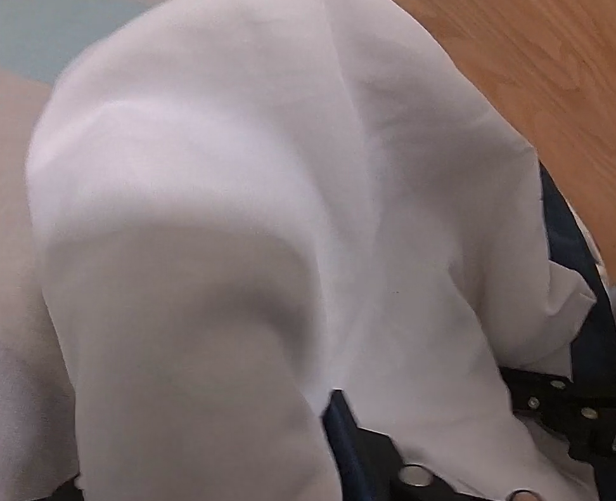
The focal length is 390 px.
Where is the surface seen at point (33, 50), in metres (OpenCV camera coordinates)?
(-0.213, -0.180, 0.236)

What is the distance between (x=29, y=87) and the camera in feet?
0.71

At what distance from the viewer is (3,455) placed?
10.3 centimetres

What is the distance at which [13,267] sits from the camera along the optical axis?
14.6 centimetres

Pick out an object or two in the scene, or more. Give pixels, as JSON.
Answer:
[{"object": "wooden floor", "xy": [539, 23]}, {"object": "large white garment", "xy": [255, 215]}]

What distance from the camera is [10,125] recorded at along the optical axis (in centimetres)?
19.4

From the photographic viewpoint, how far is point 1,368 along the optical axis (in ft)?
0.40

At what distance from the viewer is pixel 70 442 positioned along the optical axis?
122 mm

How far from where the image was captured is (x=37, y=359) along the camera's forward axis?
13.2cm

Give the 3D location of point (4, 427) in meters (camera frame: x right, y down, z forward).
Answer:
(-0.119, 0.066, 0.109)

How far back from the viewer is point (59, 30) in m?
0.26
